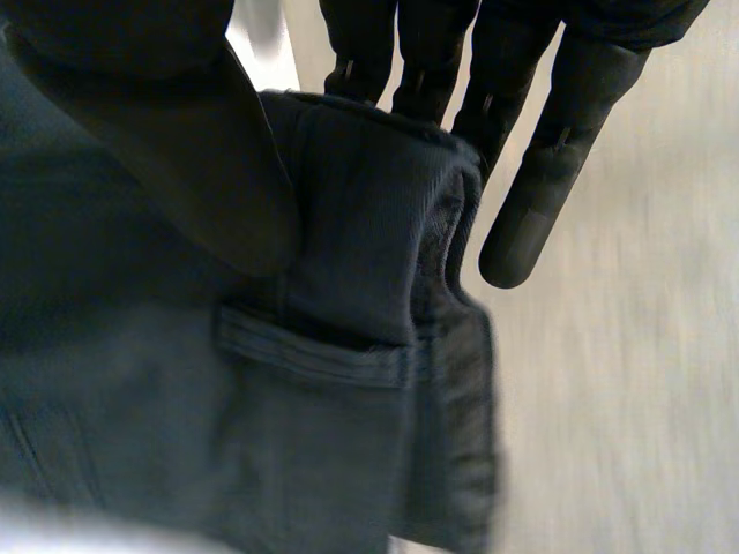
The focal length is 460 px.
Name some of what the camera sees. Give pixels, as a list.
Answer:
- dark garment (345,439)

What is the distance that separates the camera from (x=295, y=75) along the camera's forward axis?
75.9 cm

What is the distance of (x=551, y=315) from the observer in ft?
1.953

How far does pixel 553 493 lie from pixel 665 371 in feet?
0.667

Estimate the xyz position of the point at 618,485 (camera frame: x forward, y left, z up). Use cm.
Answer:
(54.3, -30.5, -25.6)

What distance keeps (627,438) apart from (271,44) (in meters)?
0.724

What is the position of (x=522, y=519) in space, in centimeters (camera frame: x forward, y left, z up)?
(56.9, -19.8, -31.1)

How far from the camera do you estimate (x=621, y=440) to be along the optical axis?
549 mm

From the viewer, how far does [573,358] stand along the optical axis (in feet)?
1.900

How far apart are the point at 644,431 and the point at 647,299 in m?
0.160

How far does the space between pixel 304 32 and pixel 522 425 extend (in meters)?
0.716

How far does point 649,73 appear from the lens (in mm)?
604

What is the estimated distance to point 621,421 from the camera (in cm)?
55.2

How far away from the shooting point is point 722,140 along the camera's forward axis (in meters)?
0.565

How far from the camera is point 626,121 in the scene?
60.3 cm
